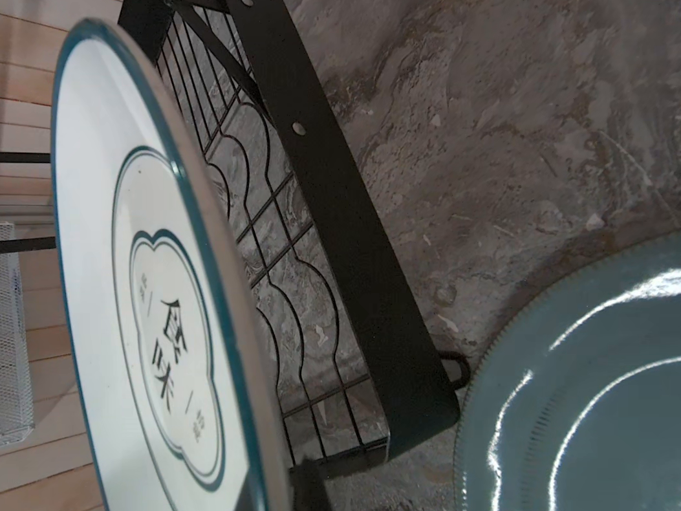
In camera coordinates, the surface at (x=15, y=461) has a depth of 64.7 cm.
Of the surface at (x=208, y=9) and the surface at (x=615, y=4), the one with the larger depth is the surface at (x=208, y=9).
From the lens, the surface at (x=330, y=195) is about 21.7 cm away.
